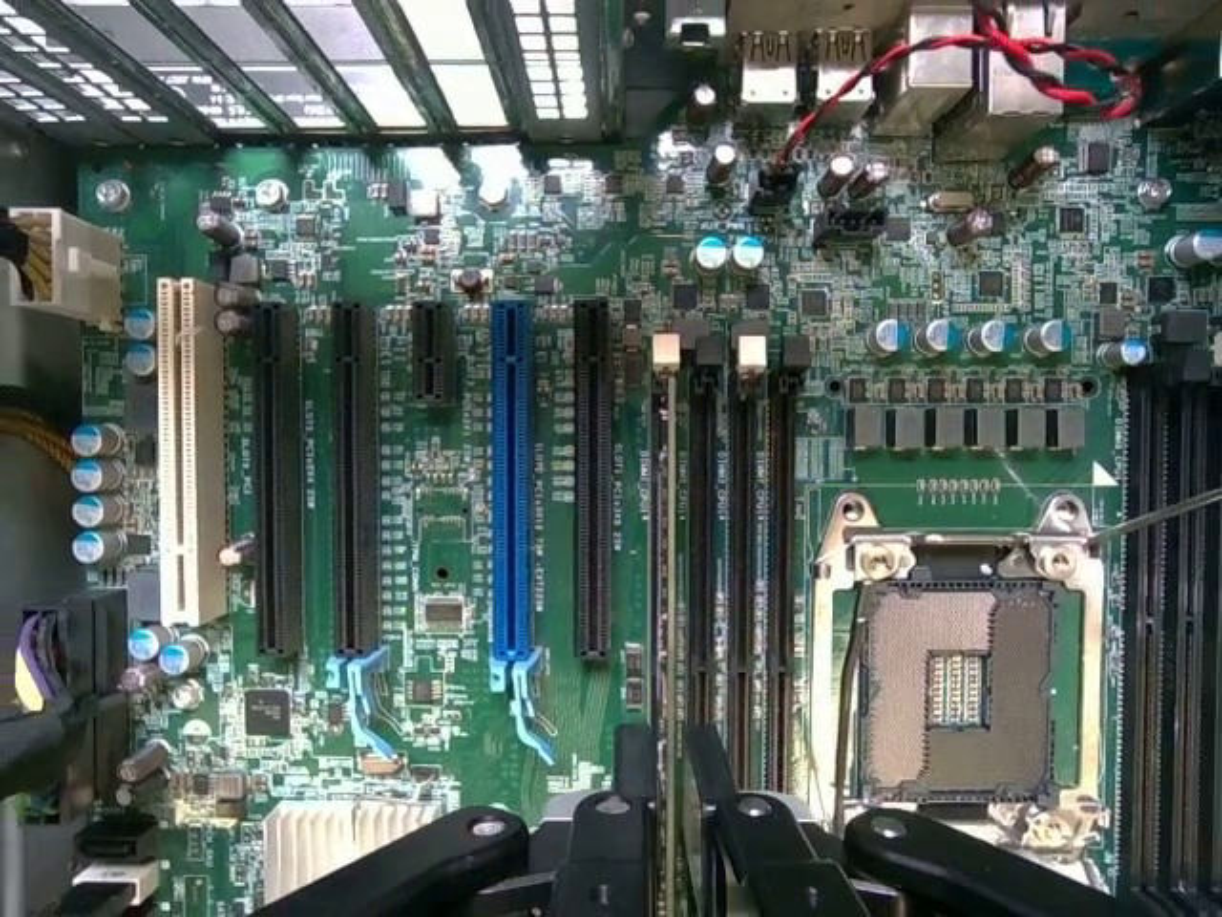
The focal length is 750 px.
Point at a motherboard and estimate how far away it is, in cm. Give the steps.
Position in the image: (516, 453)
Opposite edges: (84, 532), (1124, 499)
Size in pixels = √((1124 − 84)² + (532 − 499)²) = 1041 px
True size ≈ 27.0 cm
Depth = focal length × true size ÷ size in pixels = 750 × 27.0 ÷ 1041 = 19.5 cm
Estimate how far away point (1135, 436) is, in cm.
19.4
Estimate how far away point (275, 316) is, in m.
0.188
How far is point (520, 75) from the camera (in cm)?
16.1
